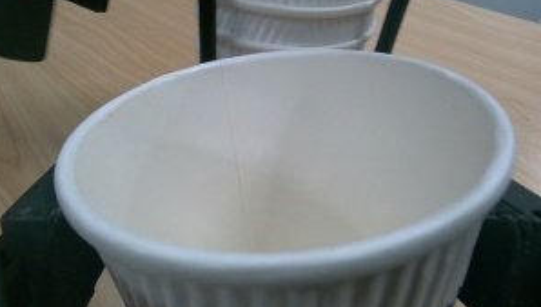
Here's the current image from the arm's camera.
Looking through the camera, point column 196, row 84 is about 9.5cm away.
The straight-line distance between point column 64, row 59 and point column 113, row 88 is 6.6cm.
As for point column 536, row 197 and point column 64, row 59, the farther away is point column 64, row 59.
The distance from point column 196, row 84 to point column 376, row 100 is 4.3cm.
Point column 503, row 4 lies at a distance from point column 111, row 140 of about 181.8cm.
From the lens, point column 503, row 4 is about 155.4cm away.
